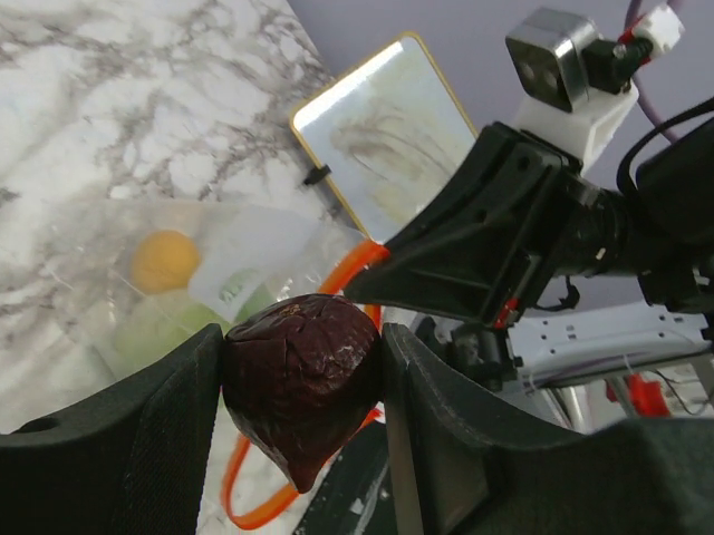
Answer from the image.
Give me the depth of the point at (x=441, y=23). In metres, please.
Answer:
0.736 metres
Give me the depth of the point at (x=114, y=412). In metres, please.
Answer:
0.076 metres
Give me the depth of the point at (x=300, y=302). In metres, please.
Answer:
0.139 metres
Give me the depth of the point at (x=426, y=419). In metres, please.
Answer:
0.077 metres
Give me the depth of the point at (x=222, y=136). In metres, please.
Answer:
0.548 metres
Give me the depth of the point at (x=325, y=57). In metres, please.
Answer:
0.795 metres
